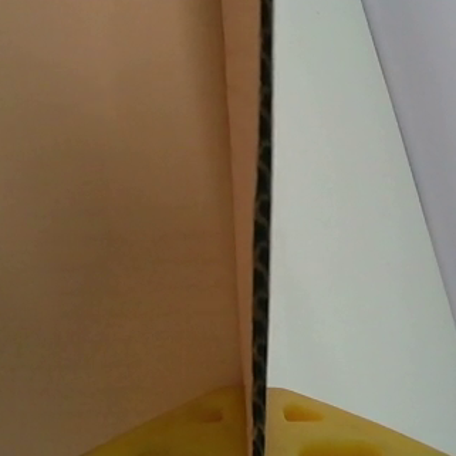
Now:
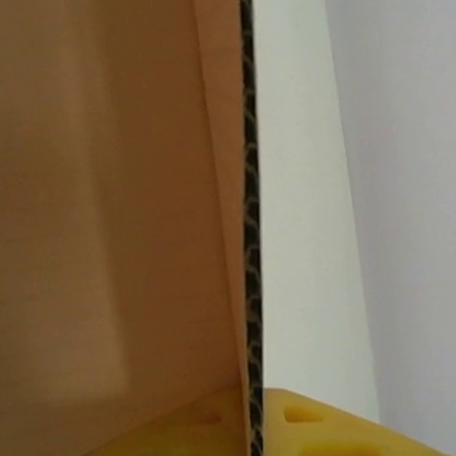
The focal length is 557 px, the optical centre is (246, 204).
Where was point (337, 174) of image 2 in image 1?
[387, 158]
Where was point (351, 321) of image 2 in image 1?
[424, 312]
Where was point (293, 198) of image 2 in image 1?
[323, 191]
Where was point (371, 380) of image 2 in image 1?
out of view
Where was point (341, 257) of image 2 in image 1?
[402, 246]
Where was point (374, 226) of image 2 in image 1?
[440, 209]
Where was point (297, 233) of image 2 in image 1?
[333, 227]
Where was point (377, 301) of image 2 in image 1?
out of view
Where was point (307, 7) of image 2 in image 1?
out of view
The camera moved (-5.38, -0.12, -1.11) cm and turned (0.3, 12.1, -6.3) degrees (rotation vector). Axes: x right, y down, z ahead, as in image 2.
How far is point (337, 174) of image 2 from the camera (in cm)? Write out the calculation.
In image 1: (387, 158)
Lens distortion: small
Without the rotation = (387, 158) rotated by (-0.3, -12.1, 6.3) degrees = (271, 171)
Disparity in x = 271 - 337 = -66 px
Pixels from centre = 271 - 246 = 25 px
Depth = (focal length * move right - pixels from centre * move ahead) / disparity = (557 * (-5.38) - 25 * (-1.11)) / (-66) = (-2996.66 - (-27.75)) / (-66) = -2968.91 / (-66) = 45.0 cm
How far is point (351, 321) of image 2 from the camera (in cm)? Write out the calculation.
In image 1: (424, 312)
Lens distortion: small
Without the rotation = (424, 312) rotated by (-0.3, -12.1, 6.3) degrees = (289, 322)
Disparity in x = 289 - 351 = -62 px
Pixels from centre = 289 - 246 = 43 px
Depth = (focal length * move right - pixels from centre * move ahead) / disparity = (557 * (-5.38) - 43 * (-1.11)) / (-62) = (-2996.66 - (-47.73)) / (-62) = -2948.93 / (-62) = 47.6 cm
